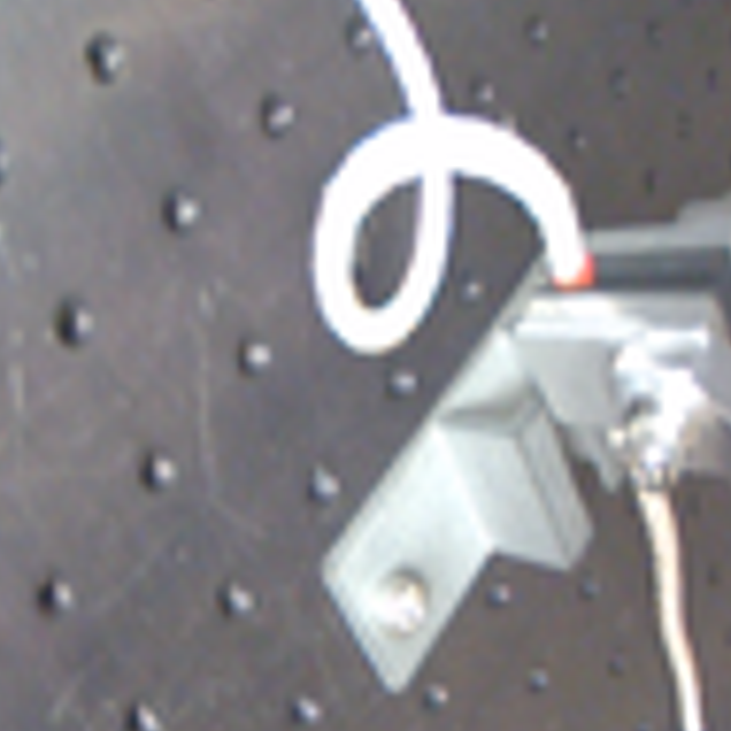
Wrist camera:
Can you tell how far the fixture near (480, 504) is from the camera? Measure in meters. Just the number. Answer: 0.189
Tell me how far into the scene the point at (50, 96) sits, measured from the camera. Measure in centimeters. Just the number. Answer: 13.8
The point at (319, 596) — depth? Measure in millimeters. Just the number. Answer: 170
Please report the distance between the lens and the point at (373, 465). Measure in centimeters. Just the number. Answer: 17.8
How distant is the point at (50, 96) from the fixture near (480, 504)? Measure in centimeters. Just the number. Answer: 11.5
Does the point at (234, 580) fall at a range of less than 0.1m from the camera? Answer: No
